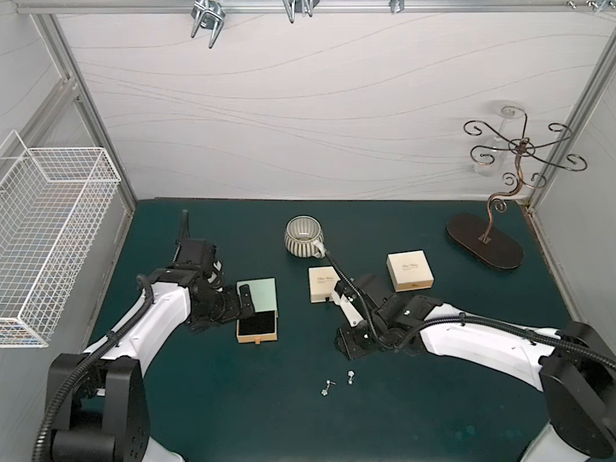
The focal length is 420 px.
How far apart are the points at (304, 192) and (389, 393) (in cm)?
61.0
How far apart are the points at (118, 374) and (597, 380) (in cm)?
54.3
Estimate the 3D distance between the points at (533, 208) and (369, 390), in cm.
78.9
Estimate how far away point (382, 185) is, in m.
1.21
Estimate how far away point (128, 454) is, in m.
0.44
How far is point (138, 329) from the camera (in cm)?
51.8
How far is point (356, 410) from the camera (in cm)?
87.1
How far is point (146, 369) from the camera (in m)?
0.52
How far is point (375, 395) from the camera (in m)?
0.88
